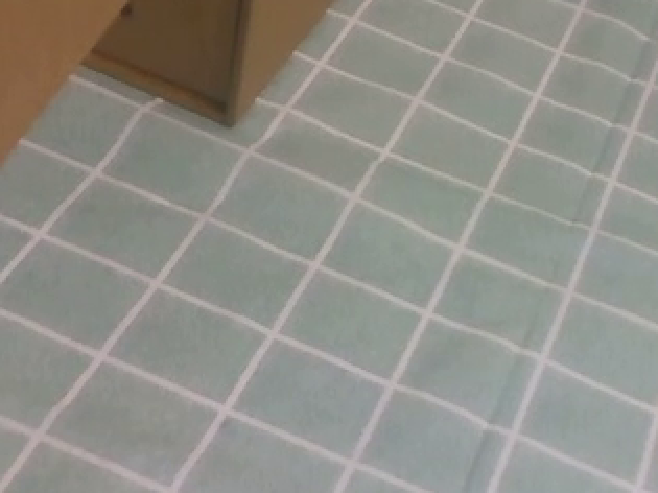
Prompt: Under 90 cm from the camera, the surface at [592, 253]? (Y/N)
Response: Y

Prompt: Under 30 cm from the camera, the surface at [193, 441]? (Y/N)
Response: N

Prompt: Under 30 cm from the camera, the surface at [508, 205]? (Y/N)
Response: N

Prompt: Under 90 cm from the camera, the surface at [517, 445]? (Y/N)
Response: Y

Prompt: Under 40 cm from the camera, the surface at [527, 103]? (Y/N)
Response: N

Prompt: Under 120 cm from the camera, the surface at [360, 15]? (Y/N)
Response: Y

